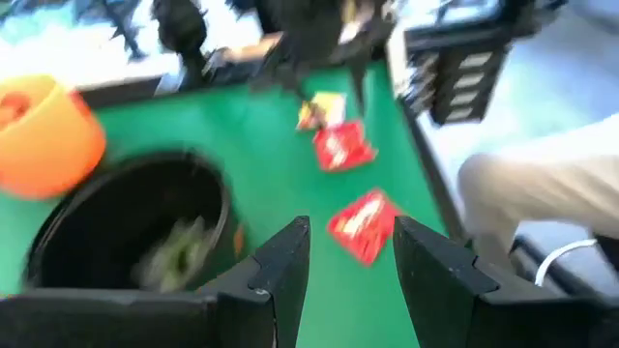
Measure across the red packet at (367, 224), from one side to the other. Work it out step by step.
Real size ~ 6.2 cm
Edge pixels: (349, 205), (385, 242)
Size in pixels = sqrt((385 - 349)**2 + (242 - 205)**2) = 52 px
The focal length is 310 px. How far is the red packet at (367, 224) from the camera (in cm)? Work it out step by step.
Distance from the camera = focal length * real size / size in pixels = 310 * 6.2 / 52 = 37.0 cm
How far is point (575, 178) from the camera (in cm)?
55.3
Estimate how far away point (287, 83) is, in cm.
36.4
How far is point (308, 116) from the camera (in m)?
0.504
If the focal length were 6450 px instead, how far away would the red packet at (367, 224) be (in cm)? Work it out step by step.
Distance from the camera = focal length * real size / size in pixels = 6450 * 6.2 / 52 = 769.0 cm
